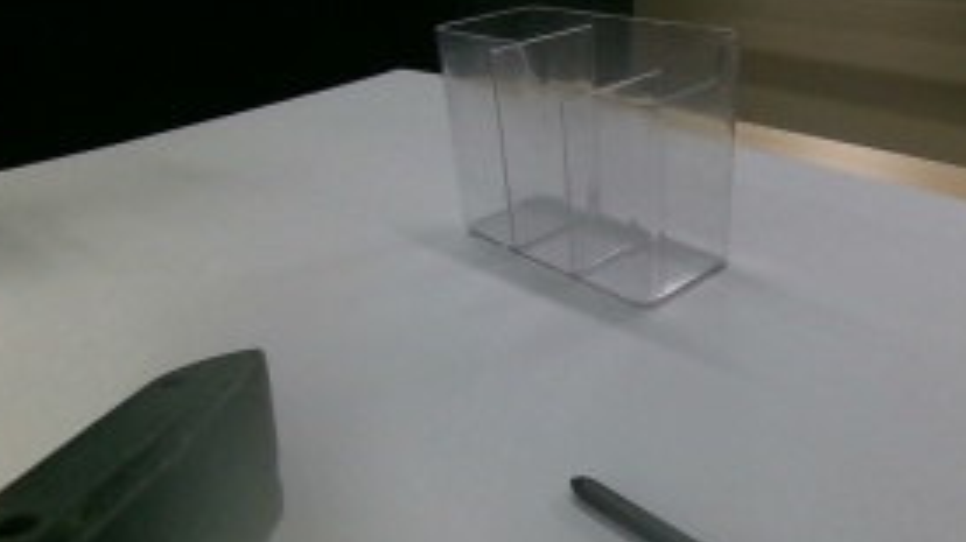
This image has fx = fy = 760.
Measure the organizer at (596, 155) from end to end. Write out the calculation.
Actual size ≈ 12.2 cm
Opposite edges: (578, 279), (589, 13)
Size in pixels = sqrt((589 - 578)^2 + (279 - 13)^2) = 266 px
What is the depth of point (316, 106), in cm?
61.1
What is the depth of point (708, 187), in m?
0.310
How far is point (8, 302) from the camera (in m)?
0.352
